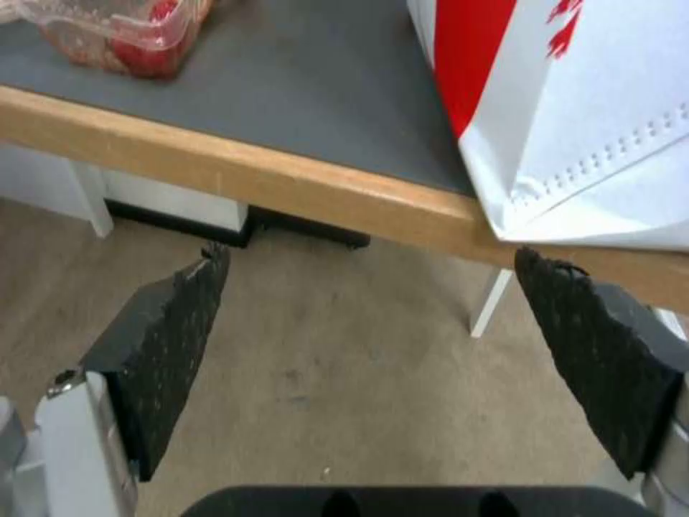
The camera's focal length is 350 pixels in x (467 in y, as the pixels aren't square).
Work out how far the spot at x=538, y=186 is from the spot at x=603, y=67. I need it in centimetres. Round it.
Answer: 4
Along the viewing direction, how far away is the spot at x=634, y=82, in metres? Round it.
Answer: 0.13
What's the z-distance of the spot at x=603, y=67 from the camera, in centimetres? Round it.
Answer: 13
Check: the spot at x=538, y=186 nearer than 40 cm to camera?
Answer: Yep
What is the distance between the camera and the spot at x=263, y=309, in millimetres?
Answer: 1059
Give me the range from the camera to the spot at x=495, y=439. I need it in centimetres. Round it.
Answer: 93
